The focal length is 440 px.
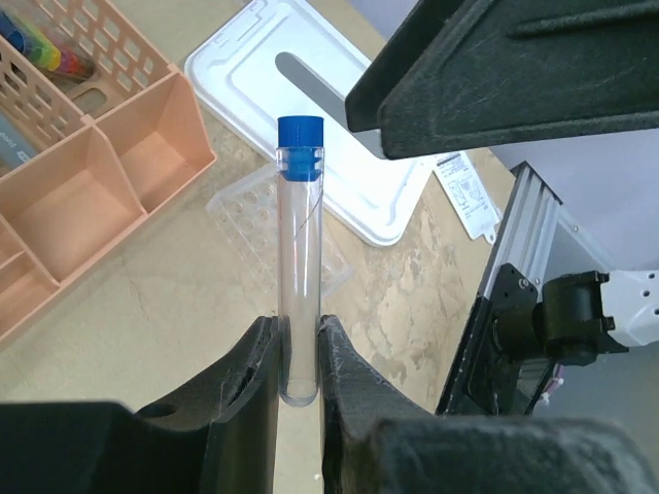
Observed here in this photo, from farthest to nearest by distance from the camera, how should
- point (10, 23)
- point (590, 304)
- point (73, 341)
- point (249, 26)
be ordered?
point (249, 26)
point (590, 304)
point (73, 341)
point (10, 23)

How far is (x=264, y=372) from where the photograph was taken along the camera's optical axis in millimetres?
94

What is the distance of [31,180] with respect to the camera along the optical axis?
0.915ft

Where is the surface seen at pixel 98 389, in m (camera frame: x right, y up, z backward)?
(-0.170, -0.105, -0.319)

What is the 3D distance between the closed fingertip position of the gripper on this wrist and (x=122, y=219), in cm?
24.7

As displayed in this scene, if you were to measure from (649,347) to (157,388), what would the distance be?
31.20 inches

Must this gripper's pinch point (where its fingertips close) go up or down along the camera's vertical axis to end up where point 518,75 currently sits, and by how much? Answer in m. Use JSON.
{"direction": "up", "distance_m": 0.064}

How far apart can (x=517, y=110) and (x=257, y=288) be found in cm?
33.6

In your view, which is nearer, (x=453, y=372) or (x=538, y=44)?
(x=538, y=44)

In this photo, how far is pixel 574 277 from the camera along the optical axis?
459 millimetres

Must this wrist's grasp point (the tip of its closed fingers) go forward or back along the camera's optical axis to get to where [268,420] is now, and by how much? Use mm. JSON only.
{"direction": "back", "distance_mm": 47}

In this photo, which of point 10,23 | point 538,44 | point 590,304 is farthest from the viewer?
point 590,304

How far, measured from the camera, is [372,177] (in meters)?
0.508

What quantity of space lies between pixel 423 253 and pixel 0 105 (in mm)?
436

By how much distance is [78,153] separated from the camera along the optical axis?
30.4 cm

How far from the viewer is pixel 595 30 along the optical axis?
0.309ft

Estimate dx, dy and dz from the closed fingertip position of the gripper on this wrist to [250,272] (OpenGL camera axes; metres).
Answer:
(-0.064, 0.003, -0.263)

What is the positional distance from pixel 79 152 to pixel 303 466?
1.011 feet

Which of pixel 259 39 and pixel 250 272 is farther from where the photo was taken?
pixel 259 39

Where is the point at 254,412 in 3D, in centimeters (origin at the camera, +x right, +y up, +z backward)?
(-1.4, -3.0, -8.0)

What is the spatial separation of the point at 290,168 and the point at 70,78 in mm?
339

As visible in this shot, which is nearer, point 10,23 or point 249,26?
point 10,23

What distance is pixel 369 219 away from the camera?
488mm

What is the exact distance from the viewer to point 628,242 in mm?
722

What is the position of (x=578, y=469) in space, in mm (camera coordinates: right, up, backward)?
(17, -15, -30)

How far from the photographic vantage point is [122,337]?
1.110 feet

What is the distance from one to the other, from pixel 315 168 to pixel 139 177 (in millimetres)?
311
